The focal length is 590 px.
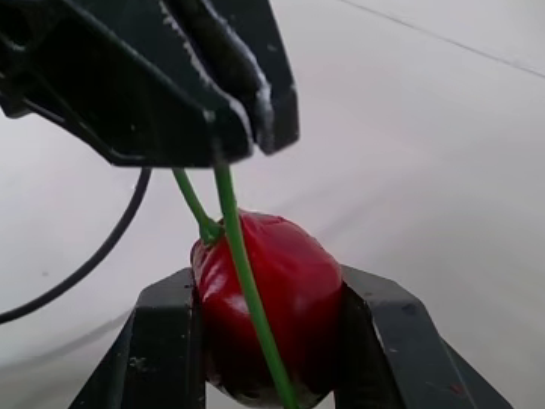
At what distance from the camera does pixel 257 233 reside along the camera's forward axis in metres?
0.082

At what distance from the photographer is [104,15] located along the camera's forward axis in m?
0.060

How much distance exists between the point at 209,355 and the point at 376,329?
0.078 feet

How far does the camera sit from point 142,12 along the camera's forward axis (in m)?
0.060

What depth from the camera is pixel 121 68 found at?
6.1 cm

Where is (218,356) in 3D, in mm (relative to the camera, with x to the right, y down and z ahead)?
(-8, 21, 80)

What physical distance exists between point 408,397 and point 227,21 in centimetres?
4.3

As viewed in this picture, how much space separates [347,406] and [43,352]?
261 millimetres

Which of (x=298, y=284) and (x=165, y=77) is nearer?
(x=165, y=77)

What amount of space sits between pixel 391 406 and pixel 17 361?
28.6cm

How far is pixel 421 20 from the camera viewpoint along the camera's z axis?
40.9 cm

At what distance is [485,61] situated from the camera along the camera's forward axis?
364 mm

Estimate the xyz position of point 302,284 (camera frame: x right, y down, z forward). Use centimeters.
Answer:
(0.4, 1.1, 7.9)

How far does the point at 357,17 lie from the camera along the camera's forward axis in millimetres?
434

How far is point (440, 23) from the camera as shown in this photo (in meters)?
0.402

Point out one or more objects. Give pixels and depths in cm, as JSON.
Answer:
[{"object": "green stem", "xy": [257, 320], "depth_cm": 7.6}]
